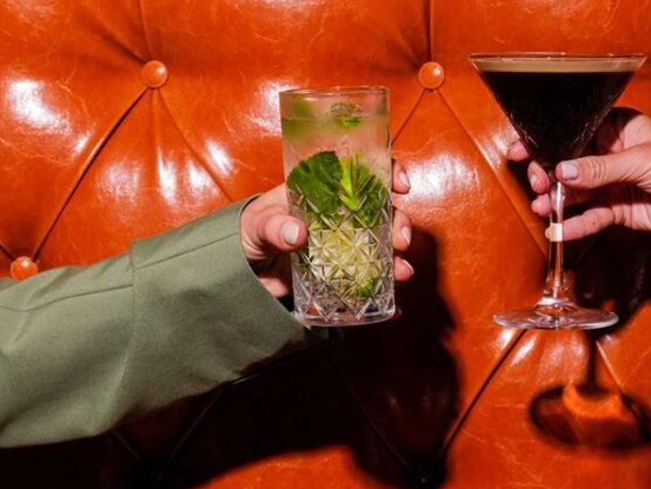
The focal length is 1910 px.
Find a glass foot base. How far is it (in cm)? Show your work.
Position in the image: (556, 317)
Edge pixels: (492, 317), (617, 317)
Size in pixels = 617 - 492 = 125 px
Actual size ≈ 7.8 cm
Distance = focal length × actual size / size in pixels = 1910 × 7.8 / 125 = 119.2 cm
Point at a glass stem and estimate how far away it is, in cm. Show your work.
Position in the image: (556, 245)
Edge pixels: (555, 176), (556, 301)
Size in pixels = √((556 - 555)² + (301 - 176)²) = 125 px
Actual size ≈ 8.0 cm
Distance = focal length × actual size / size in pixels = 1910 × 8.0 / 125 = 122.2 cm
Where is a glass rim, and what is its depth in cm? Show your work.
Position in the image: (560, 59)
Edge pixels: (466, 57), (645, 59)
Size in pixels = √((645 - 466)² + (59 - 57)²) = 179 px
Actual size ≈ 10.8 cm
Distance = focal length × actual size / size in pixels = 1910 × 10.8 / 179 = 115.2 cm
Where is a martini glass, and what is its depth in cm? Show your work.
Position in the image: (553, 138)
Edge pixels: (556, 53), (556, 326)
Size in pixels = 326 - 53 = 273 px
Actual size ≈ 16.9 cm
Distance = focal length × actual size / size in pixels = 1910 × 16.9 / 273 = 118.2 cm
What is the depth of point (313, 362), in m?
1.289
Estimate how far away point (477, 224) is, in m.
1.292
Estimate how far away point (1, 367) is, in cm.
120.5
